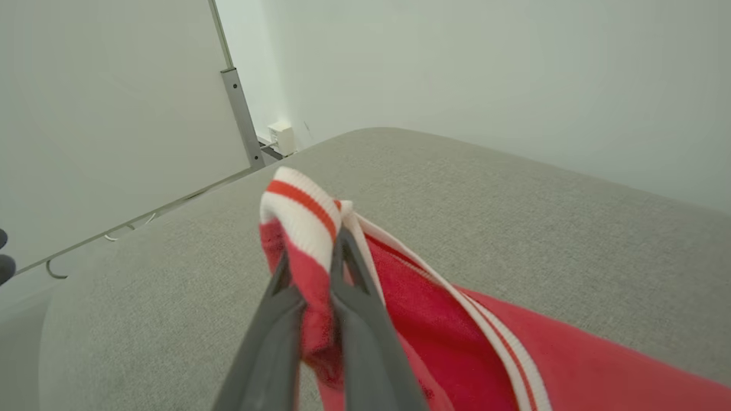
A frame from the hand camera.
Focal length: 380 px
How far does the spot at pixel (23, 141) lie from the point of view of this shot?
About 29.7in.
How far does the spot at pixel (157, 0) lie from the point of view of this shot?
About 33.1in.
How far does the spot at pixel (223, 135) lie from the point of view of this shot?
About 39.9in.
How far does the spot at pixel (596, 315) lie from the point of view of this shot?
About 8.2in.
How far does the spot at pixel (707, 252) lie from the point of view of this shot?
About 9.2in.
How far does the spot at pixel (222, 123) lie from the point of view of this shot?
About 39.5in.
